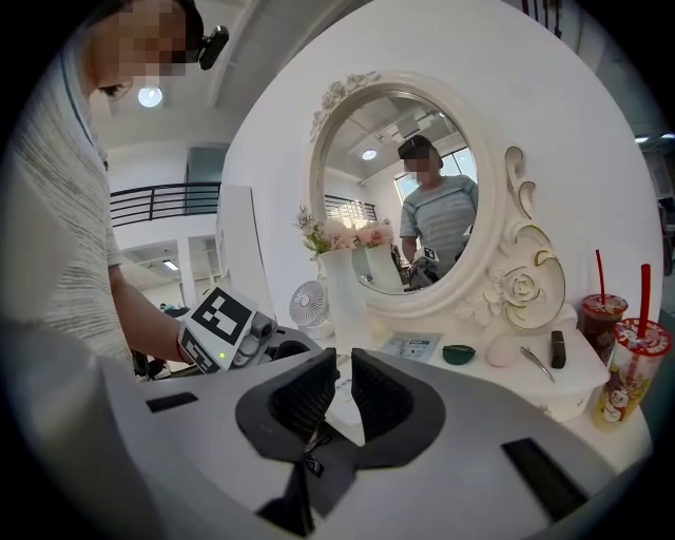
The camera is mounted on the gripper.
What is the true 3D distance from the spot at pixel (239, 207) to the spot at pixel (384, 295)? 129.2 cm.
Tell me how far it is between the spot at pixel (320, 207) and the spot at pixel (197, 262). 379.4 cm.
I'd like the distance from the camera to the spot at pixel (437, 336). 29.7 cm.
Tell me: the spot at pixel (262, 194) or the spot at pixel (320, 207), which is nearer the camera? The spot at pixel (320, 207).
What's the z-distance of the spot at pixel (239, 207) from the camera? 110.1 cm.
